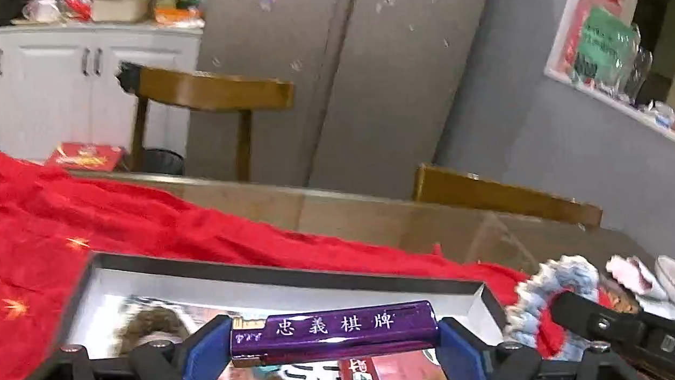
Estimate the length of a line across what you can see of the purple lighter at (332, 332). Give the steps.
Physical size ≈ 2.0 cm
Edge pixels: (330, 310), (335, 361)
Size in pixels = √((335 − 330)² + (361 − 310)²) = 51 px
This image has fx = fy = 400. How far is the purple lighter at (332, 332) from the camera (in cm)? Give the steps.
Distance = focal length × physical size ÷ size in pixels = 400 × 2.0 ÷ 51 = 15.7 cm
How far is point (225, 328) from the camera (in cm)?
13.6
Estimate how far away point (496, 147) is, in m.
1.304
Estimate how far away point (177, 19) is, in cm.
146.0
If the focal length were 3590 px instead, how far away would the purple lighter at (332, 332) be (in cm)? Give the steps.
Distance = focal length × physical size ÷ size in pixels = 3590 × 2.0 ÷ 51 = 140.8 cm
